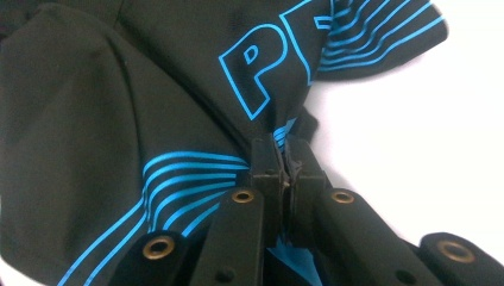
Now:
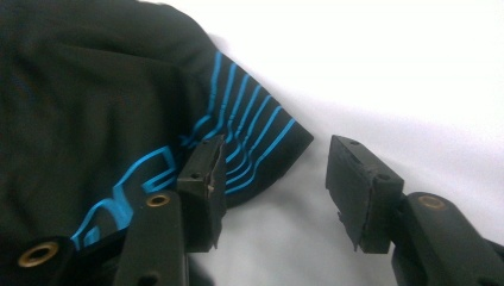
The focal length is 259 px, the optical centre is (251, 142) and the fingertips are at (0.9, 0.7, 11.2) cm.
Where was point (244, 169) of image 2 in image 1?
[369, 50]
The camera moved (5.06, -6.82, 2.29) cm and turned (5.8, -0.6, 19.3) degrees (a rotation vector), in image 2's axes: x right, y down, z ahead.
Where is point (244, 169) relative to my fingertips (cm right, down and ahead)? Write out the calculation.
Same point in image 1: (369, 50)
Lens distortion: small
With the camera's turn undone = (369, 50) rotated by (-5.8, 0.6, -19.3) degrees = (336, 45)
Disparity in y = 45 - 169 = -124 px
Pixels from centre = 45 - 142 = -97 px
Depth = (focal length * move down - pixels from centre * move ahead) / disparity = (259 * (-6.82) - (-97) * 2.29) / (-124) = (-1766.38 - (-222.13)) / (-124) = -1544.25 / (-124) = 12.5 cm
Right of the camera = (x - centre x) * depth / focal length = (244 - 251) * 12.5 / 259 = -0.3 cm
Down from the camera = (y - centre y) * depth / focal length = (169 - 142) * 12.5 / 259 = 1.3 cm
From the fingertips = (right, down, depth) - fingertips = (-0.3, 1.3, 12.5) - (0.9, 0.7, 11.2) = (-1.2, 0.6, 1.3) cm
If I closed now, would that point be between the fingertips? maybe
